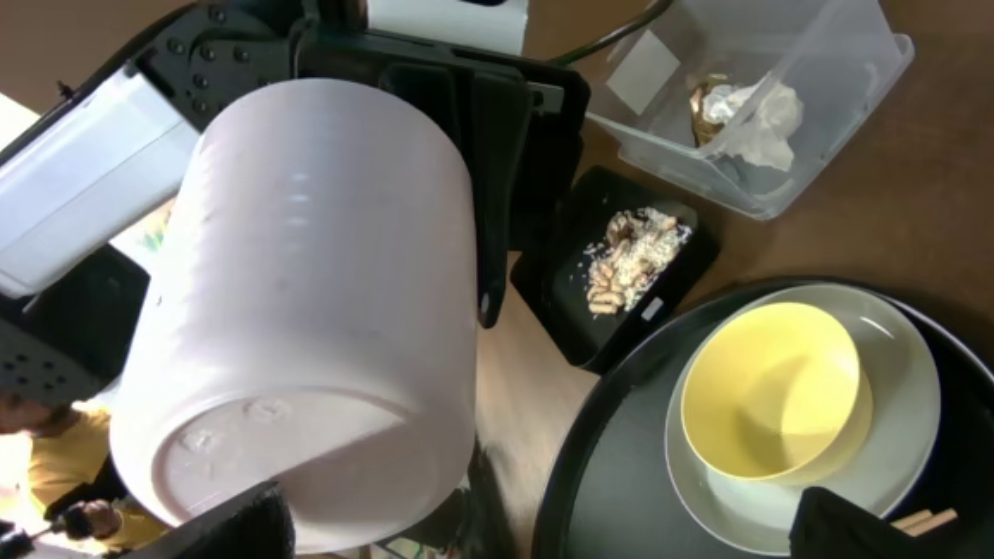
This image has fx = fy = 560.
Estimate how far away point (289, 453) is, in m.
0.10
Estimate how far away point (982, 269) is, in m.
0.34
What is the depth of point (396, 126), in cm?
12.7
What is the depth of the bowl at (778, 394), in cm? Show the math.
Actual size ~ 11.7 cm
Opposite edges: (683, 393), (869, 393)
Apparent size = 869 - 683 = 186 px
Distance from the camera = focal length * actual size / apparent size = 560 * 11.7 / 186 = 35.2 cm
